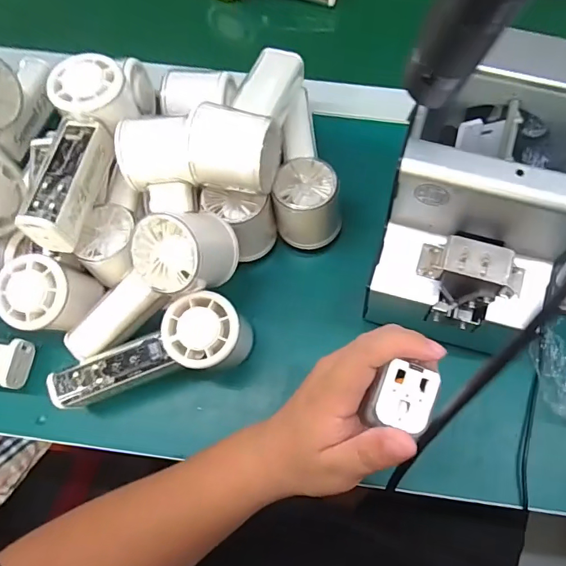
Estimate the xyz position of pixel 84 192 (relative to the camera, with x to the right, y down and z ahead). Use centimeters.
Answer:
(-14.7, -6.5, 36.7)

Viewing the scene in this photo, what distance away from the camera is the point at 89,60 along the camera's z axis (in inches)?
15.22

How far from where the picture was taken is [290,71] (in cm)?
40.7

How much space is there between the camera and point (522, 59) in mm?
292

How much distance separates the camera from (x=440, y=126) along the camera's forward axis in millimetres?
350

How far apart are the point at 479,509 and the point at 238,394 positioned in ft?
0.837

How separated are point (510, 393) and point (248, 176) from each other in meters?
0.270

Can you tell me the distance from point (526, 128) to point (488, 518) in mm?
337

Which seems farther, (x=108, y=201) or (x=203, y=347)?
(x=108, y=201)

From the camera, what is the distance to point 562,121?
0.301 meters

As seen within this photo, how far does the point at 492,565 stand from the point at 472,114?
38.3 cm

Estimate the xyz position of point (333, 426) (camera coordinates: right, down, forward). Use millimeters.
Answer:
(27, 77, 226)

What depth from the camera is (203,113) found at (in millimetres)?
333

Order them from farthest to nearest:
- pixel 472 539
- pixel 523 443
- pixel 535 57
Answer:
pixel 472 539 > pixel 523 443 > pixel 535 57

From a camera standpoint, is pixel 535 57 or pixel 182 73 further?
pixel 182 73

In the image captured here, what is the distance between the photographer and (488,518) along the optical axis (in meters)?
0.375

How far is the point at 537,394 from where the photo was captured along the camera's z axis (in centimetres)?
33.6

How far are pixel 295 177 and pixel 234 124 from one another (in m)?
0.068

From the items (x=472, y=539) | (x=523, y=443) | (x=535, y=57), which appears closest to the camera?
(x=535, y=57)

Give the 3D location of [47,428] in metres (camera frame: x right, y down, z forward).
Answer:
(-0.192, 0.123, 0.384)

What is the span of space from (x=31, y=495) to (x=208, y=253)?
21.37 inches

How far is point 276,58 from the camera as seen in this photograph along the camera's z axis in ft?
1.345

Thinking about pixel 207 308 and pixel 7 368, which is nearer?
pixel 207 308
